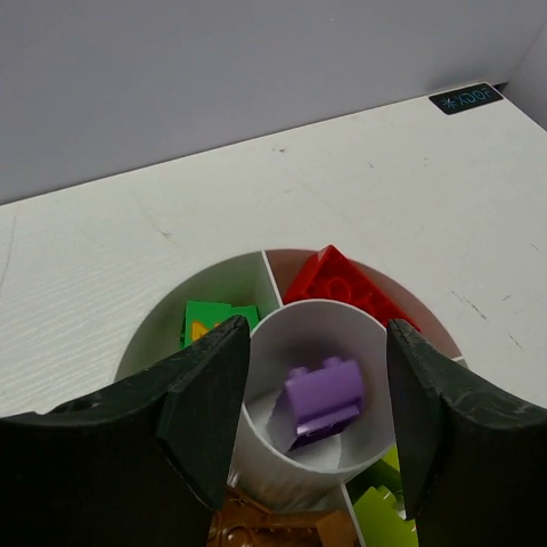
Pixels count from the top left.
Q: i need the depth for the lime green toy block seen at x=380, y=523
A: about 0.170 metres
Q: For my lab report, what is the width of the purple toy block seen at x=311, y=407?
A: about 0.038 metres
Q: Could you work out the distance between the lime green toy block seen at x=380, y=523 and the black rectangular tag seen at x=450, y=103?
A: about 0.460 metres
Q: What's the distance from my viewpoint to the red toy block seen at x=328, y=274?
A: about 0.202 metres
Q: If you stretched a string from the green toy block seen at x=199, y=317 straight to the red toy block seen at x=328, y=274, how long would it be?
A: about 0.059 metres
